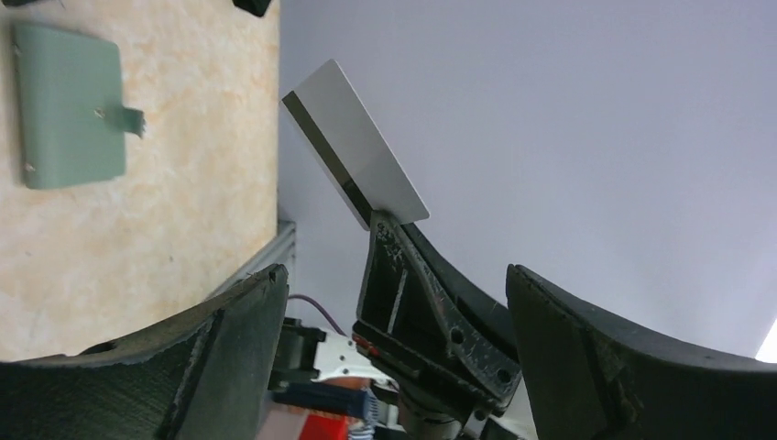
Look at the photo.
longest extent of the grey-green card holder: 0.106 m.
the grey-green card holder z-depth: 0.274 m.
